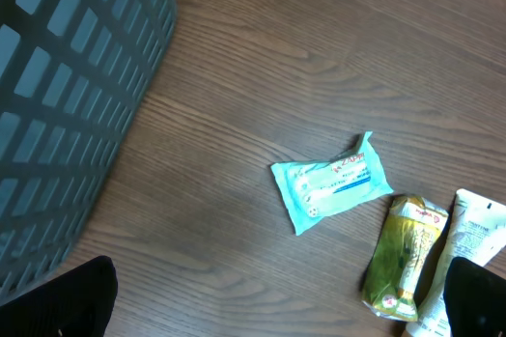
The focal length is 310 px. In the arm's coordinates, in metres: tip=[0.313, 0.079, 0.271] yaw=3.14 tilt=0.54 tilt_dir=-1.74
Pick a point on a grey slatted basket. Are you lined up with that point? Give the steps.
Grey slatted basket: at (67, 45)
Where the gripper would land: (250, 211)
Error right in the image ≈ -0.111 m
Error up in the image ≈ 0.106 m
Image right, in the arm's axes = (cos(yaw), sin(yaw)) = (cos(3.14), sin(3.14)) = (-1.000, 0.002)
Image up, in the arm's axes = (-sin(yaw), cos(yaw)) = (-0.002, -1.000)
Move = error right · image right + error up · image up = -0.111 · (-1.000, 0.002) + 0.106 · (-0.002, -1.000) = (0.111, -0.106) m
New position = tip + move = (0.313, 0.079) + (0.111, -0.106) = (0.424, -0.027) m
Length of the move = √(0.111² + (-0.106)²) = 0.153 m
Lined up (within 0.02 m)? 0.153 ≥ 0.02, so no
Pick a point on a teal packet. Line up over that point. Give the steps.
Teal packet: at (324, 187)
Where the gripper would land: (250, 211)
Error right in the image ≈ 0.081 m
Error up in the image ≈ 0.028 m
Image right, in the arm's axes = (cos(yaw), sin(yaw)) = (cos(3.14), sin(3.14)) = (-1.000, 0.002)
Image up, in the arm's axes = (-sin(yaw), cos(yaw)) = (-0.002, -1.000)
Move = error right · image right + error up · image up = 0.081 · (-1.000, 0.002) + 0.028 · (-0.002, -1.000) = (-0.081, -0.028) m
New position = tip + move = (0.313, 0.079) + (-0.081, -0.028) = (0.232, 0.051) m
Length of the move = √((-0.081)² + (-0.028)²) = 0.086 m
Lined up to begin with (within 0.02 m)? 0.086 ≥ 0.02, so no
